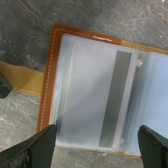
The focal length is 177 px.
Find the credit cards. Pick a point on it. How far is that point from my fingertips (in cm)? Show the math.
Where the fingertips would meet: pixel (96, 129), depth ≈ 14.9 cm
Credit cards: pixel (113, 98), depth ≈ 15.4 cm
Forward = object depth − fingertip depth = 15.4 − 14.9 = 0.5 cm
Right of the fingertips ≈ 1.5 cm
Down from the fingertips ≈ -2.6 cm
Total distance = √(forward² + right² + down²) = √(0.5² + 1.5² + (-2.6)²) = 3.0 cm
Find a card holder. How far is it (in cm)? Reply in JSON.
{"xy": [48, 85], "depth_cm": 15.0}
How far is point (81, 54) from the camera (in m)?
0.14
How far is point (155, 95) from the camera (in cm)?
15.8
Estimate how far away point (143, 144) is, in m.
0.14
